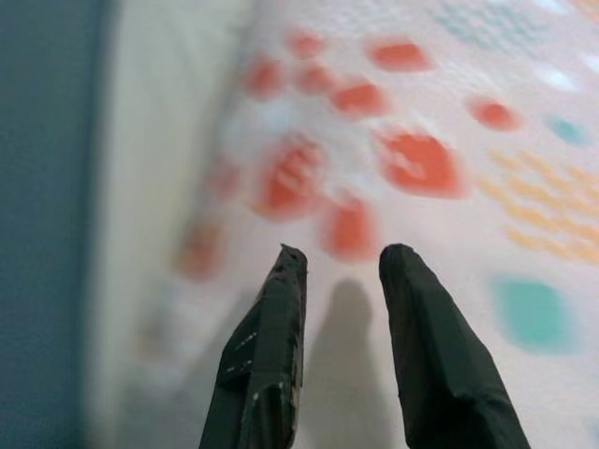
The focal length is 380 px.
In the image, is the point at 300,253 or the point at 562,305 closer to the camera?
the point at 300,253

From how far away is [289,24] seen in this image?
0.25 meters

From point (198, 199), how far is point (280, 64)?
0.10 metres

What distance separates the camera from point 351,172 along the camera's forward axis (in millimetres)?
163

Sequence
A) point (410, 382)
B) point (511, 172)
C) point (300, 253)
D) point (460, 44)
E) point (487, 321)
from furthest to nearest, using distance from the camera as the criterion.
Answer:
point (460, 44) → point (511, 172) → point (487, 321) → point (300, 253) → point (410, 382)

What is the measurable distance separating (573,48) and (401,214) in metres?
0.17

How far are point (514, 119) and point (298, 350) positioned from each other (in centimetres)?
16.6

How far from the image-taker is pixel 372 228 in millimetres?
148

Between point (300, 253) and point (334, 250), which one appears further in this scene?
point (334, 250)

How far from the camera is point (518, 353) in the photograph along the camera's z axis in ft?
0.41

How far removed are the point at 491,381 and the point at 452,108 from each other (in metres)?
0.15

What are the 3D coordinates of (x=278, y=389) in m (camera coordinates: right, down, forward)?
(-0.004, 0.027, 0.062)

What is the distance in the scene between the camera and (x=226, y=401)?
0.212 ft

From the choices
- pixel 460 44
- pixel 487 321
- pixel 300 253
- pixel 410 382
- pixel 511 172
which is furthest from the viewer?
pixel 460 44

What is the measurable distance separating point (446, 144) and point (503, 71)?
70 mm

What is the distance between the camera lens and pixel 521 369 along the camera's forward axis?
0.399 feet

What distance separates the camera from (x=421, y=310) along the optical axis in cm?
7.6

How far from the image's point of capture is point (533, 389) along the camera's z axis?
0.390 ft

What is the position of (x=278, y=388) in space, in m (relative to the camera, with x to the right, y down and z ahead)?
(-0.004, 0.027, 0.062)

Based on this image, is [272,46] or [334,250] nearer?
[334,250]

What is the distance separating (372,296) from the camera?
135mm

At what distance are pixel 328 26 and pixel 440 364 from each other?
0.739 feet

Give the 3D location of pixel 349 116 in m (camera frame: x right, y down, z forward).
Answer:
(0.023, -0.051, 0.182)
